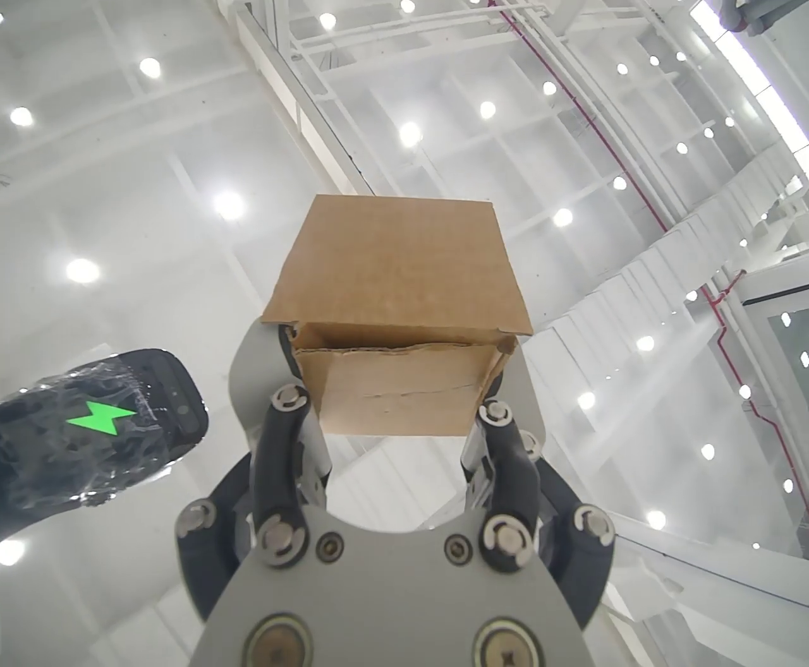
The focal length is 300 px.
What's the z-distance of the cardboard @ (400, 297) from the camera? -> 10.2 cm.
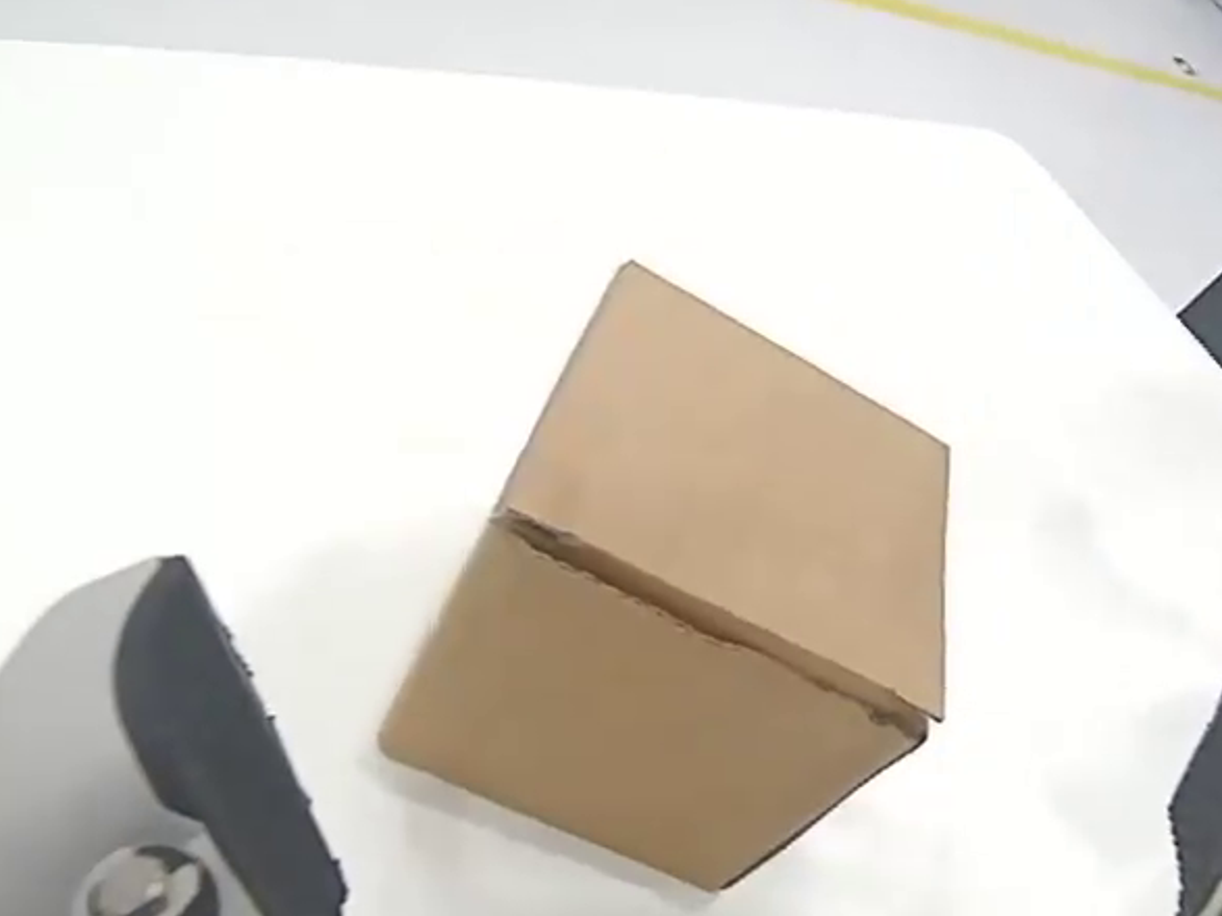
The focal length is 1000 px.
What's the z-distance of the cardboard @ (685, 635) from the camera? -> 16.5 cm.
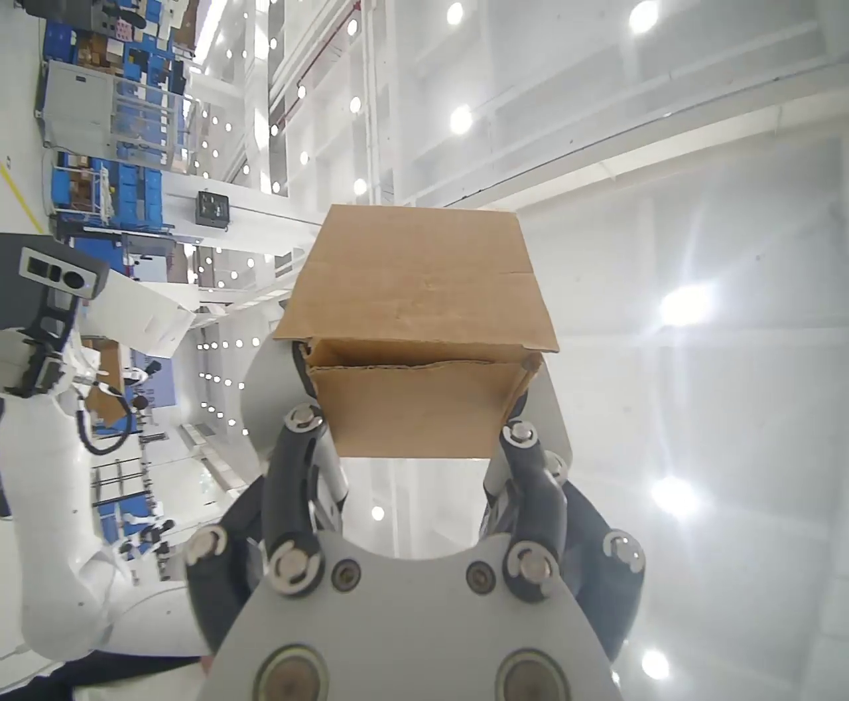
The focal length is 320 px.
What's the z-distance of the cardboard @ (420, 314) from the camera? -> 10.0 cm.
